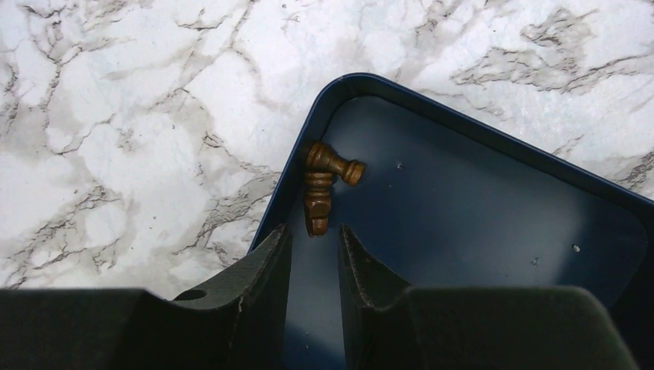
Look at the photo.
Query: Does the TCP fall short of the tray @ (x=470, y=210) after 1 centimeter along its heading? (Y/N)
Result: Y
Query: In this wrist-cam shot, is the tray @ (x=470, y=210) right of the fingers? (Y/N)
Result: Y
